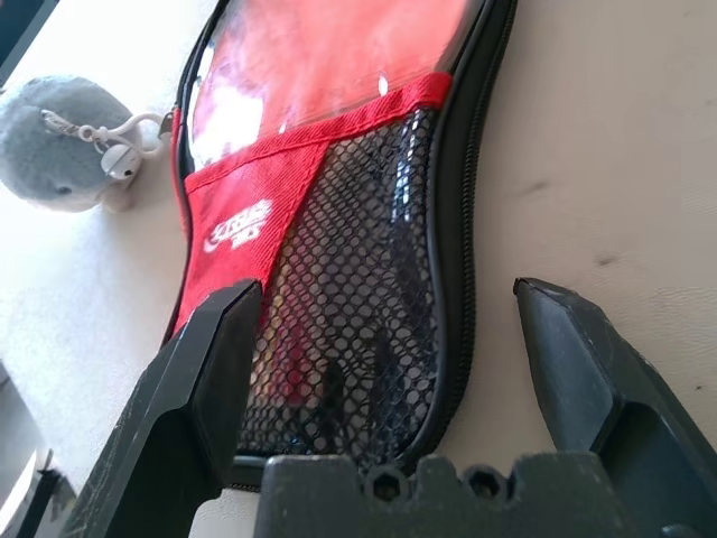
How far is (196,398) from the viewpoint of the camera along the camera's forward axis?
77 mm

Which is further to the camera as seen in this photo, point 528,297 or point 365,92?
point 365,92

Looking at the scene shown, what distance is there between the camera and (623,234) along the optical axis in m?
0.12

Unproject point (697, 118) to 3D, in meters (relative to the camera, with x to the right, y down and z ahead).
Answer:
(0.093, -0.041, 0.118)

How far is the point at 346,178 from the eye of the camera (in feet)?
0.50

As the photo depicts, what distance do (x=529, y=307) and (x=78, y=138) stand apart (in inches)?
9.17

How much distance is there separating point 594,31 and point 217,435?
16.3cm

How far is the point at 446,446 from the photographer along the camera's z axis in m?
0.12

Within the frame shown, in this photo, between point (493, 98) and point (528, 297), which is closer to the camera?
point (528, 297)

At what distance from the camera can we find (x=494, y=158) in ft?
0.48

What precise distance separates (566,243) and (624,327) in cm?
2.8

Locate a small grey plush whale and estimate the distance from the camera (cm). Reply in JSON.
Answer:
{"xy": [74, 140], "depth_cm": 22.7}

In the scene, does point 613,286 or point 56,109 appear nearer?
point 613,286

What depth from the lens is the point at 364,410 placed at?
0.404 ft

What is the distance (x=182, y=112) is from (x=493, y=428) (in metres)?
0.21

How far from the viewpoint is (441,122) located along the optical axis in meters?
0.14

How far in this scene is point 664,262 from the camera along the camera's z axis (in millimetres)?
110

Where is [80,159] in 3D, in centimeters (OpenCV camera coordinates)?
(-14.3, -5.7, 22.9)
